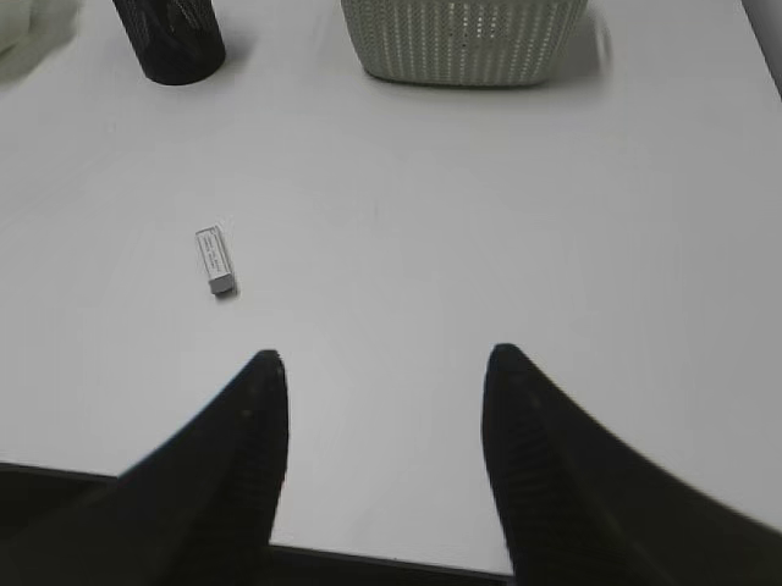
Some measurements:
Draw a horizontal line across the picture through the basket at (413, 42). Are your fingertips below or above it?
The fingertips appear below the basket at (413, 42) in the picture.
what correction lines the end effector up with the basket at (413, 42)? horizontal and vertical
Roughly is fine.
Move 28 millimetres right and 42 millimetres up.
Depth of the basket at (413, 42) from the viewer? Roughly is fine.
Roughly 465 millimetres.
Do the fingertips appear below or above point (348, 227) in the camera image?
In the camera image, the fingertips are below point (348, 227).
